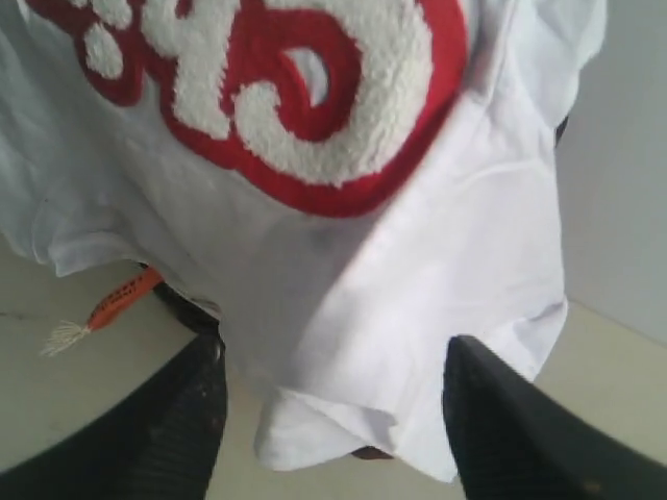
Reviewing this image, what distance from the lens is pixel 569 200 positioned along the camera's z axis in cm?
42.9

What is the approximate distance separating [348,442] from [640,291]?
32.7 centimetres

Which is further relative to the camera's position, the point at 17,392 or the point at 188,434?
the point at 17,392

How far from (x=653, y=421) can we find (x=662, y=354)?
0.224 feet

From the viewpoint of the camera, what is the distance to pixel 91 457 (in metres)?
0.070

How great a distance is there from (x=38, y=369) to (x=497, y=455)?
477 millimetres

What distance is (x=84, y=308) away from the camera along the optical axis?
503mm

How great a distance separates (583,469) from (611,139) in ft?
1.191

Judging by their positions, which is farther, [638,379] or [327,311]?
[638,379]

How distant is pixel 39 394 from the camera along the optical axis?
1.451 feet

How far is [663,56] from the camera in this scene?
32.0cm

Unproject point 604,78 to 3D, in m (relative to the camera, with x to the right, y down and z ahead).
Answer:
(0.185, -0.102, 0.350)

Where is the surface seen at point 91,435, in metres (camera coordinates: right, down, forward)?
(-0.035, 0.030, 0.076)

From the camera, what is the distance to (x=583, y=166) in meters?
0.401

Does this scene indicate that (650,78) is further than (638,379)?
No

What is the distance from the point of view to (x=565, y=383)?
439 mm

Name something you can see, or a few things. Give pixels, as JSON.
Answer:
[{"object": "hanging sleeve hem", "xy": [417, 280]}]

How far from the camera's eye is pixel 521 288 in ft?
0.741
